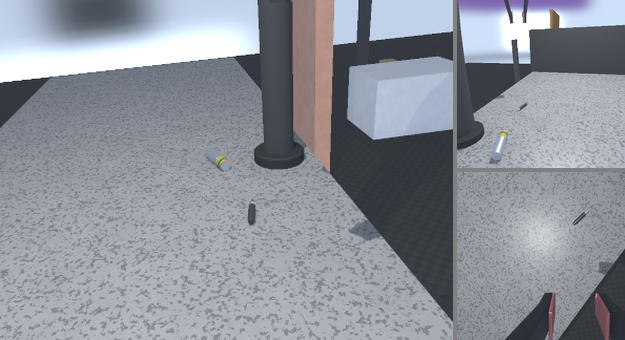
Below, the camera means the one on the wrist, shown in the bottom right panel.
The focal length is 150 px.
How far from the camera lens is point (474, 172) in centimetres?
44.0

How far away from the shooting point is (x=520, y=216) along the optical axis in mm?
434

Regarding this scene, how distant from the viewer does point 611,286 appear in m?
1.061

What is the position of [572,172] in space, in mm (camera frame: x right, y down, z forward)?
(83, -222, 393)

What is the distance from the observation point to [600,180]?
0.383 m

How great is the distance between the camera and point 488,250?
464 mm

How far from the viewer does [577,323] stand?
45.13 inches

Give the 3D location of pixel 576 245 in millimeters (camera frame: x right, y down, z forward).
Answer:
(100, -30, 417)

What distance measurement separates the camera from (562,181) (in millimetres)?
401

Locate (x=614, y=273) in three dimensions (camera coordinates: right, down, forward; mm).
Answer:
(538, 132, 1045)

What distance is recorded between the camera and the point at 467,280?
48.9cm

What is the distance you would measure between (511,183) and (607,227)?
28.6cm

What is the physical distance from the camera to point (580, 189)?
39.5 cm
